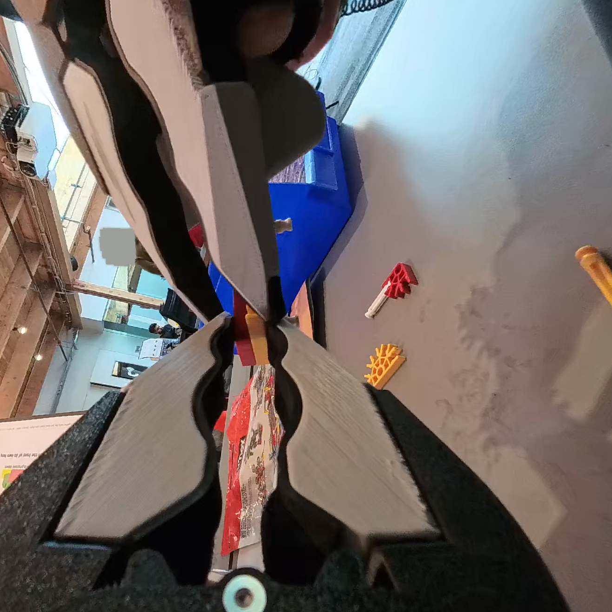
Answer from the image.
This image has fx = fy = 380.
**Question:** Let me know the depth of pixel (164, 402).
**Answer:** 3.3 inches.

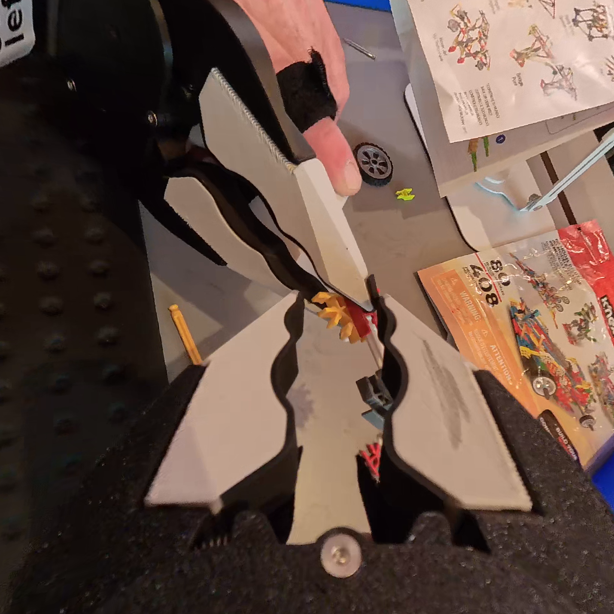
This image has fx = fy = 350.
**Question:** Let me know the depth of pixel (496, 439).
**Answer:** 2.7 inches.

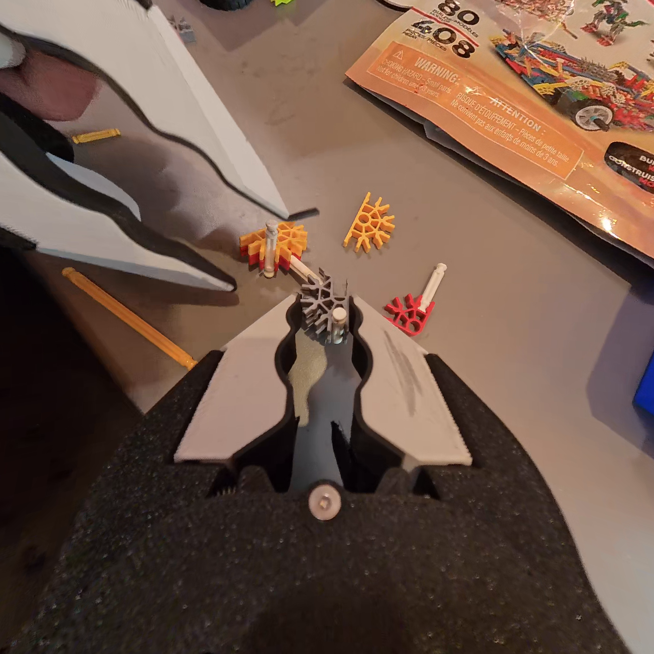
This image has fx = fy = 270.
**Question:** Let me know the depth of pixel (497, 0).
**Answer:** 8.6 inches.

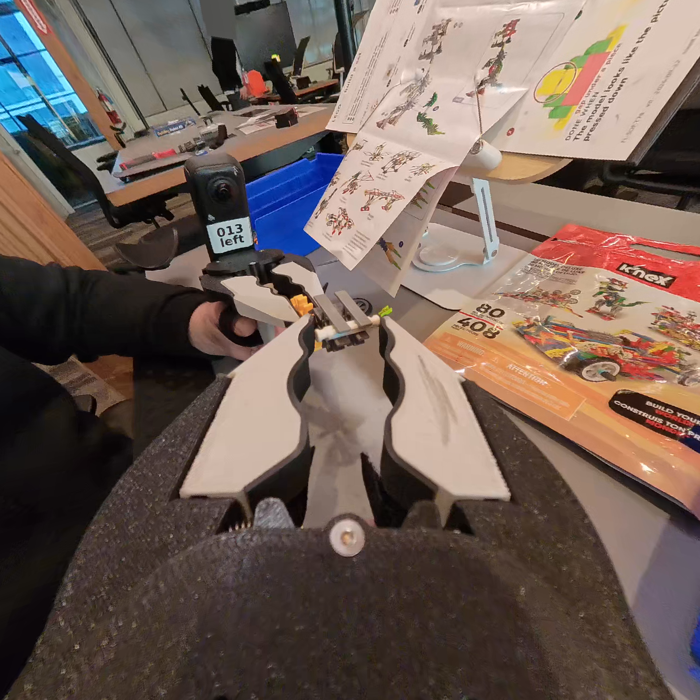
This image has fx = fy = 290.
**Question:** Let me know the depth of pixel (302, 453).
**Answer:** 2.8 inches.

